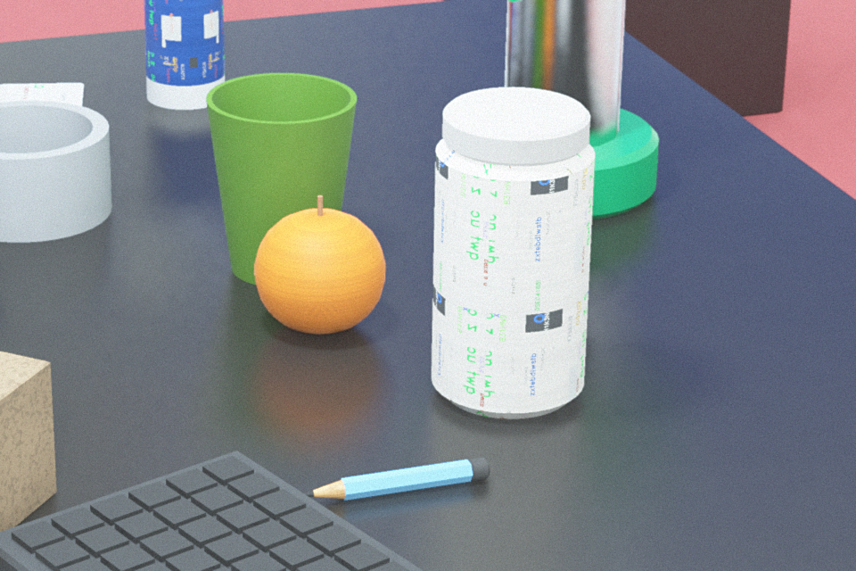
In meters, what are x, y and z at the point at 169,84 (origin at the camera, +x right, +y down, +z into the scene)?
(-0.159, -0.124, 1.538)

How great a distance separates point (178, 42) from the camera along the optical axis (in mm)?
1526

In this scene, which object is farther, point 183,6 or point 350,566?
point 183,6

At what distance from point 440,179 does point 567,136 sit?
0.210ft

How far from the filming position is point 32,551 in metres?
1.017

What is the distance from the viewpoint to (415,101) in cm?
156.5

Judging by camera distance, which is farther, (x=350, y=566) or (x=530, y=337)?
(x=530, y=337)

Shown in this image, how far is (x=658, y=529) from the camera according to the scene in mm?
1072

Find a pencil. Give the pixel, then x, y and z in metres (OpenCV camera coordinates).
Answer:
(405, 480), at (-0.010, 0.086, 1.095)

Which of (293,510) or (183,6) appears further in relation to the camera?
(183,6)

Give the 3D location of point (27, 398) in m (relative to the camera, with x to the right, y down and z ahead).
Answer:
(-0.169, 0.048, 1.054)

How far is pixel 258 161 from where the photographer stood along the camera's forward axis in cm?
126.2

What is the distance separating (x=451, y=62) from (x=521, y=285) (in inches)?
20.62

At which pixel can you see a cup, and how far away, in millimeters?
[276, 153], 1258 millimeters

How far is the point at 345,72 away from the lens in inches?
63.47

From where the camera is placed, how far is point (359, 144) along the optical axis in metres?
1.494

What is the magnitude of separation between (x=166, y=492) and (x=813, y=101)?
275.9 centimetres

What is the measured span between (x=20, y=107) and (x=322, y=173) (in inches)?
8.81

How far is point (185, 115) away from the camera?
1534 mm
